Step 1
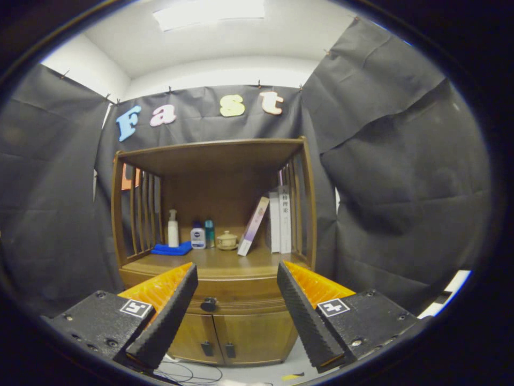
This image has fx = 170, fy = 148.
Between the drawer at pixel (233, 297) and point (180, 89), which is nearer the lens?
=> the drawer at pixel (233, 297)
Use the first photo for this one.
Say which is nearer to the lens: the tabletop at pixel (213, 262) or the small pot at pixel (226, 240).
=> the tabletop
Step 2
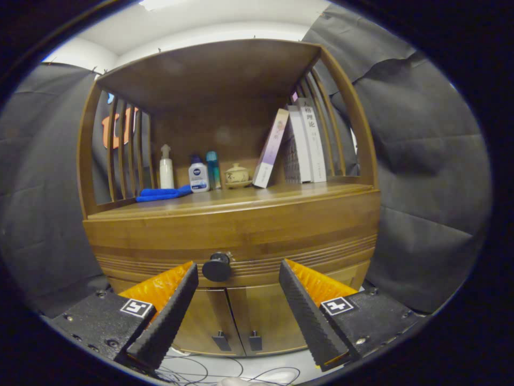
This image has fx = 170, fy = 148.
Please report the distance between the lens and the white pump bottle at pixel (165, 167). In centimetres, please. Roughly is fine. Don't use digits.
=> fifty centimetres
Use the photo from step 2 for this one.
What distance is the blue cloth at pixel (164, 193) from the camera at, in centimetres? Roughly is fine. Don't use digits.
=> forty-two centimetres
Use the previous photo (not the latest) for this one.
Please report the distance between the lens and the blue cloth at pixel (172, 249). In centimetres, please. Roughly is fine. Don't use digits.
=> fifty-six centimetres
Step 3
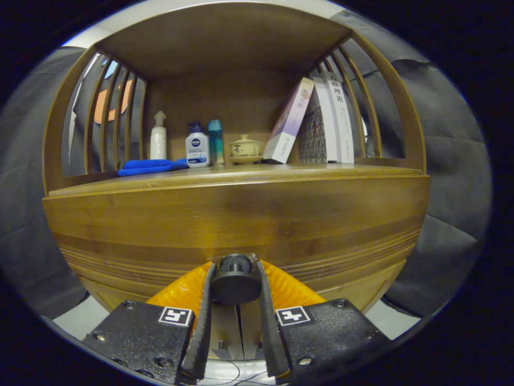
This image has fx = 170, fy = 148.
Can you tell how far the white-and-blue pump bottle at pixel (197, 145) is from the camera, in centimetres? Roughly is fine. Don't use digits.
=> forty-one centimetres
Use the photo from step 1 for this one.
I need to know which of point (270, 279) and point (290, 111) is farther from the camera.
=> point (290, 111)
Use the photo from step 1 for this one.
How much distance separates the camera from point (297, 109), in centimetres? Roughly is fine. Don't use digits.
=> one hundred seventeen centimetres
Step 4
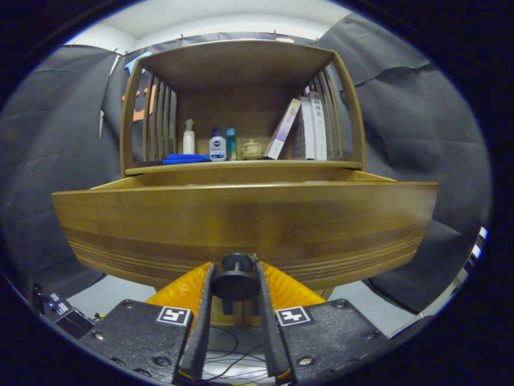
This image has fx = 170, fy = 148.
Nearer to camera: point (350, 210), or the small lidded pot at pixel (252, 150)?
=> point (350, 210)
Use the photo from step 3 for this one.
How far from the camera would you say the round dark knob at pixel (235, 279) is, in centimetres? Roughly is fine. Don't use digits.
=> ten centimetres
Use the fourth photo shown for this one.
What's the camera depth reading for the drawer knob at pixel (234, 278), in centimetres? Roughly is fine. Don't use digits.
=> ten centimetres
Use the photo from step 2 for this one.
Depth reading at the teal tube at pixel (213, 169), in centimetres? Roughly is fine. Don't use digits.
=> fifty-four centimetres
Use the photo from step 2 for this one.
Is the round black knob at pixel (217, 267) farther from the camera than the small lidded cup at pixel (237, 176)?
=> no
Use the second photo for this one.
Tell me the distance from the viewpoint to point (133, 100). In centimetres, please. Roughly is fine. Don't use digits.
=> thirty-six centimetres
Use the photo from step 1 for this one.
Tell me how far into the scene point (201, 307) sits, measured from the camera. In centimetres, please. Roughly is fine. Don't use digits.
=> thirty-two centimetres
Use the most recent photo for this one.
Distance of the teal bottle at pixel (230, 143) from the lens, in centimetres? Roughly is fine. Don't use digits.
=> sixty-two centimetres
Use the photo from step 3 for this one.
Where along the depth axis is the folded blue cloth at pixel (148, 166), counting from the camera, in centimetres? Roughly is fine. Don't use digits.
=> thirty-one centimetres
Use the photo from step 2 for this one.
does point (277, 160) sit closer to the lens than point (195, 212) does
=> no
